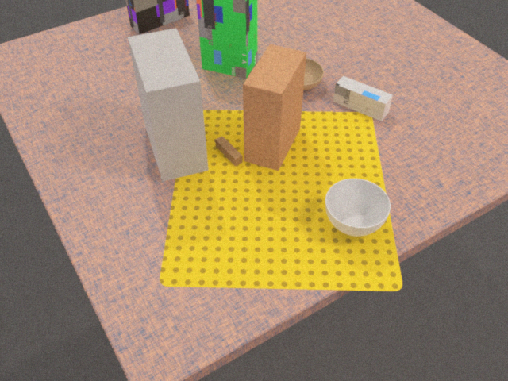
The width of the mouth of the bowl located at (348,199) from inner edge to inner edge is 0.095 meters.
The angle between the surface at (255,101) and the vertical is 0°.
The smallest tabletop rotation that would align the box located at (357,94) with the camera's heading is 56°.
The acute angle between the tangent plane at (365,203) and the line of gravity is 39°.
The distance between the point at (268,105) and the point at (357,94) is 0.250 meters.
